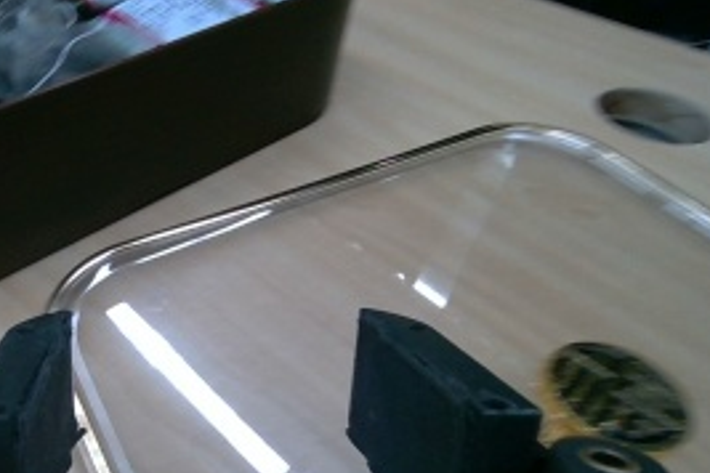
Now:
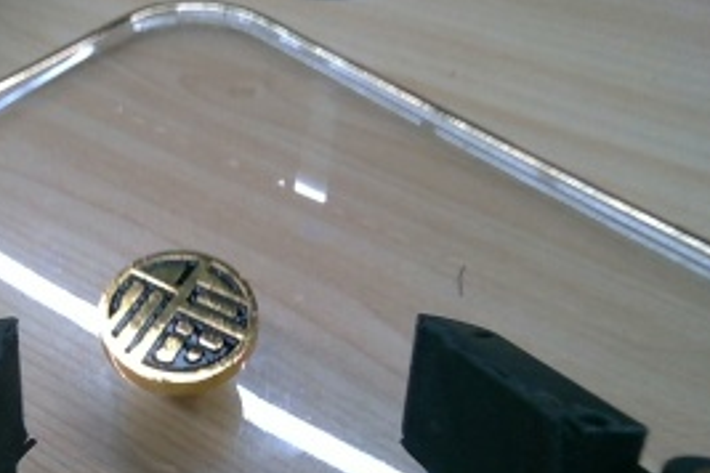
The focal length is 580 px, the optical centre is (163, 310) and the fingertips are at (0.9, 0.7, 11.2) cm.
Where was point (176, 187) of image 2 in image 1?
[536, 284]
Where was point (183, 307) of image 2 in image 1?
[615, 391]
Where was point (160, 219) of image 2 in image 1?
[527, 309]
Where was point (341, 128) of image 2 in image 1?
[691, 267]
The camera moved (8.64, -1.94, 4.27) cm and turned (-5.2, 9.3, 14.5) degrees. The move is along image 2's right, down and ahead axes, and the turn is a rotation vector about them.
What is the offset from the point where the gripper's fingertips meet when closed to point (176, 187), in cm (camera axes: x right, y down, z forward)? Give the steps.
Match in image 1: (536, 284)
Lens distortion: small
With the camera's turn undone = (536, 284) rotated by (5.2, -9.3, -14.5) degrees = (397, 160)
Shift in x = 397 - 176 = 221 px
Pixels from centre = 397 - 163 = 234 px
Depth = (focal length × move right - pixels from centre × move ahead) / shift = (580 × 8.64 - 234 × 4.27) / 221 = (5011.2 - 999.18) / 221 = 4012.02 / 221 = 18.2 cm
Right of the camera = (x - centre x) × depth / focal length = (176 - 163) × 18.2 / 580 = 0.4 cm
Down from the camera = (y - centre y) × depth / focal length = (187 - 310) × 18.2 / 580 = -3.9 cm
Offset = (right, down, depth) - fingertips = (0.4, -3.9, 18.2) - (0.9, 0.7, 11.2) = (-0.5, -4.6, 7.0) cm
Would closing now pinch that exact spot? no
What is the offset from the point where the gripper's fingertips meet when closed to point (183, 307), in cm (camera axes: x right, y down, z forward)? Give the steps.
Match in image 1: (615, 391)
Lens distortion: small
With the camera's turn undone = (615, 391) rotated by (5.2, -9.3, -14.5) degrees = (479, 240)
Shift in x = 479 - 183 = 296 px
Pixels from centre = 479 - 163 = 316 px
Depth = (focal length × move right - pixels from centre × move ahead) / shift = (580 × 8.64 - 316 × 4.27) / 296 = (5011.2 - 1349.32) / 296 = 3661.88 / 296 = 12.4 cm
Right of the camera = (x - centre x) × depth / focal length = (183 - 163) × 12.4 / 580 = 0.4 cm
Down from the camera = (y - centre y) × depth / focal length = (307 - 310) × 12.4 / 580 = -0.1 cm
Offset = (right, down, depth) - fingertips = (0.4, -0.1, 12.4) - (0.9, 0.7, 11.2) = (-0.5, -0.8, 1.2) cm
Would closing now pinch that exact spot? maybe
